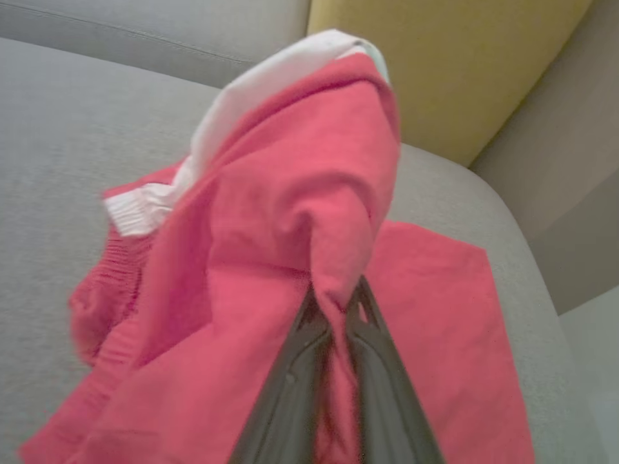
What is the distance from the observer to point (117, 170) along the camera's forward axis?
24.5 cm

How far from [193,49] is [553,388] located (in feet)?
1.919

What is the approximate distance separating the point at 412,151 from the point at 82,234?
372 millimetres

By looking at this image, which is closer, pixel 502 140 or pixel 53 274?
pixel 53 274

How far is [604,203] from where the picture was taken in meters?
0.332

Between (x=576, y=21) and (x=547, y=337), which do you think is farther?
(x=576, y=21)

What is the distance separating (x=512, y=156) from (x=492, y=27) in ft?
0.610

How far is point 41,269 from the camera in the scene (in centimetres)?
18.6

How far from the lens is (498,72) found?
1.296 feet

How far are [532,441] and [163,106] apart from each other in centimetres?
41.4

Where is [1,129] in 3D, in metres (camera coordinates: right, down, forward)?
(-0.226, -0.076, 0.246)

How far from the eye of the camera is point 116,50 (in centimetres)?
46.9

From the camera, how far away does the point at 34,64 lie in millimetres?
316

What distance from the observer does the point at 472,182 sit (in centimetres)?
42.1

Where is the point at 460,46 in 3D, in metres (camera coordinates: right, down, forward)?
(0.180, -0.221, 0.376)

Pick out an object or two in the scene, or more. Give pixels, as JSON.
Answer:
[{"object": "red garment", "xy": [257, 258]}]

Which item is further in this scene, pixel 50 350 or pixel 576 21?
pixel 576 21

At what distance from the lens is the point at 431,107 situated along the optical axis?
17.16 inches
